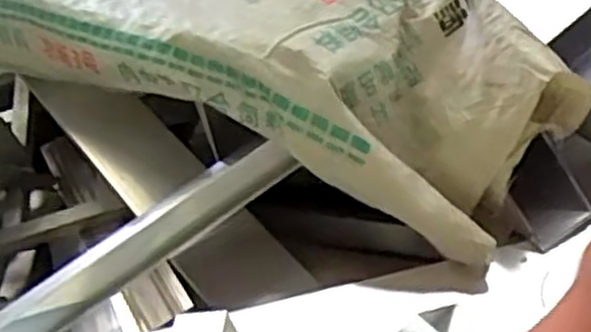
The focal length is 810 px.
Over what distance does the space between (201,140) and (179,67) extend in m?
0.218

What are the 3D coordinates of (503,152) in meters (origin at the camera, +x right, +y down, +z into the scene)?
(0.198, -0.012, 0.757)

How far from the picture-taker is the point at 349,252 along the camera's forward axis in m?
1.076

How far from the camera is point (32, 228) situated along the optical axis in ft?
3.614

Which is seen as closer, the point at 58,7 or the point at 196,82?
the point at 196,82

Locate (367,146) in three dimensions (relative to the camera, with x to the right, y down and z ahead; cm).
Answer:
(6.6, -1.8, 73.4)

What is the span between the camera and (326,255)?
1074mm

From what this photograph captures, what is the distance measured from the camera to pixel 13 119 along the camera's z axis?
124.5 cm

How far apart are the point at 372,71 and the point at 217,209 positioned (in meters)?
0.216

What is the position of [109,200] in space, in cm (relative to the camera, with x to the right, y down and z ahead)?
(-24.6, 4.5, 109.4)

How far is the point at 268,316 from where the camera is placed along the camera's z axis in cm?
75.2

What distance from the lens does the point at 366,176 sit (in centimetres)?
75.3

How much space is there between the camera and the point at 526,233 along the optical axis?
0.789 m

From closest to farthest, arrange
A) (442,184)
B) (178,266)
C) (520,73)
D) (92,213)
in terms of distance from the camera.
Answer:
(520,73)
(442,184)
(178,266)
(92,213)

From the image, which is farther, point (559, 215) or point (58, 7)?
point (58, 7)

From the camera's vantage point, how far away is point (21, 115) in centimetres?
125.2

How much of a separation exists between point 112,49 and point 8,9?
0.222 m

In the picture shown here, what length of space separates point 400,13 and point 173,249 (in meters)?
0.341

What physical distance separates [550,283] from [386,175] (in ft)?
0.621

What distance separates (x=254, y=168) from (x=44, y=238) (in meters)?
0.420

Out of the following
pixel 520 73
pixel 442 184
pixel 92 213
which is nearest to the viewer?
pixel 520 73

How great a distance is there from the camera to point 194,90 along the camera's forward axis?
810 millimetres

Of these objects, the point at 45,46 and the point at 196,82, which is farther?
the point at 45,46
